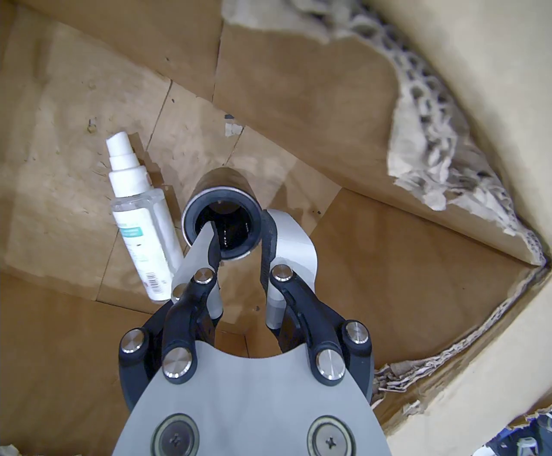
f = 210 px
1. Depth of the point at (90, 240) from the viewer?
0.185 meters
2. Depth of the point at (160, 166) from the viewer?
0.173 meters
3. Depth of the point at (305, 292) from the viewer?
0.073 meters
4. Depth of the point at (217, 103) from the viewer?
0.156 meters
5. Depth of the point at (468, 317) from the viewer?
0.090 meters
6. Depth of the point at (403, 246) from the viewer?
0.132 meters
